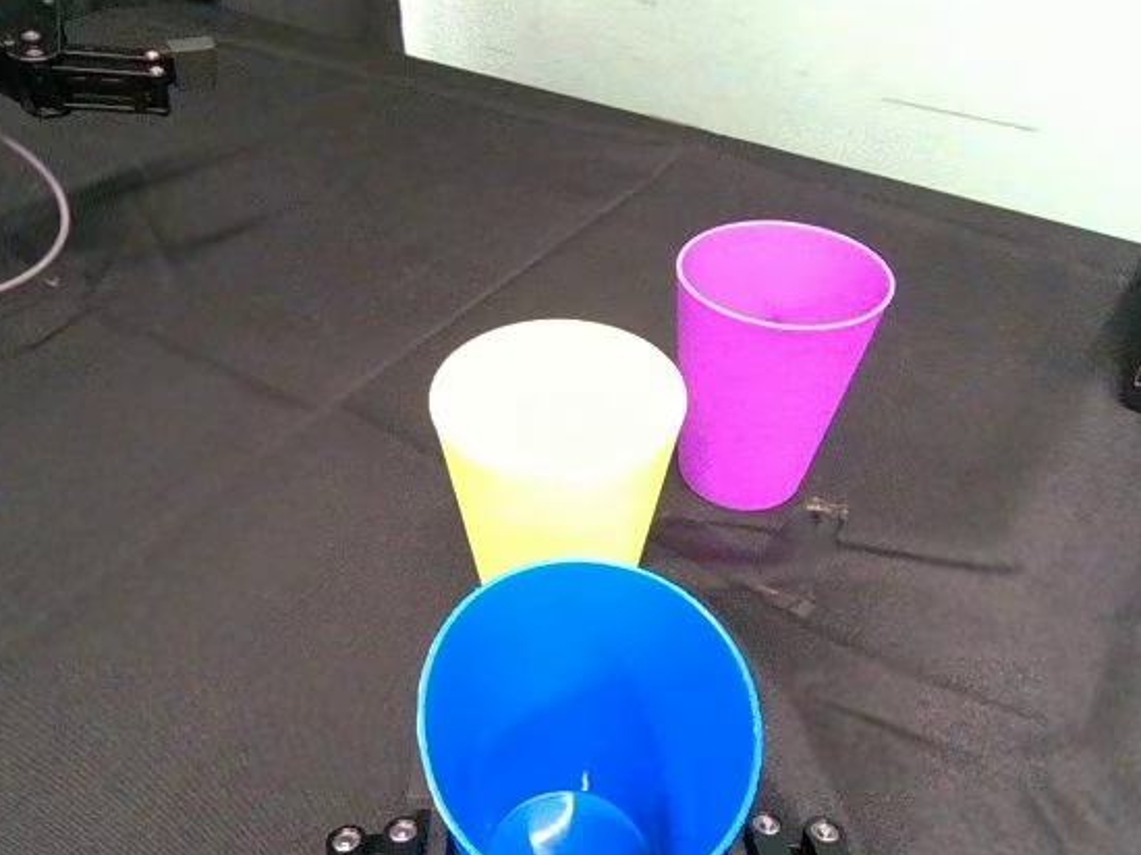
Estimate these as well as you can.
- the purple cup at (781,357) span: 3.7 inches
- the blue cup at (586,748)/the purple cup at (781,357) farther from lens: The purple cup
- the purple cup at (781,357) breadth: 2.2 inches
